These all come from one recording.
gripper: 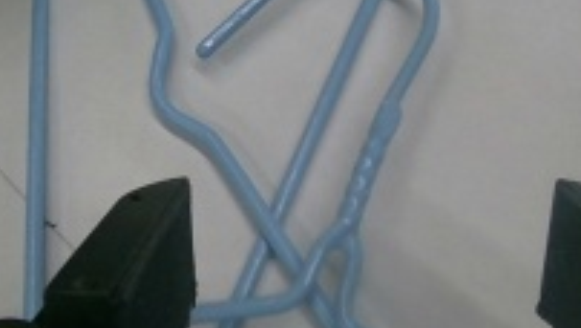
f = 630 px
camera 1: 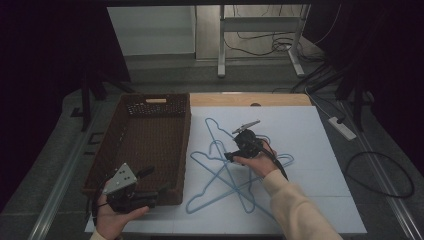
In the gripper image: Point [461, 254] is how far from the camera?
Approx. 0.150 meters.
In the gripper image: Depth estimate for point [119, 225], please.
Approx. 0.084 meters.
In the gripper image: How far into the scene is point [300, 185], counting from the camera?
Approx. 0.161 meters.
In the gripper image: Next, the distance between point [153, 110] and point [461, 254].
Approx. 0.091 meters.
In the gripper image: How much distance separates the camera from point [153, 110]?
Approx. 0.175 meters.
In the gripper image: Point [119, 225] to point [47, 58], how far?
Approx. 0.118 meters.
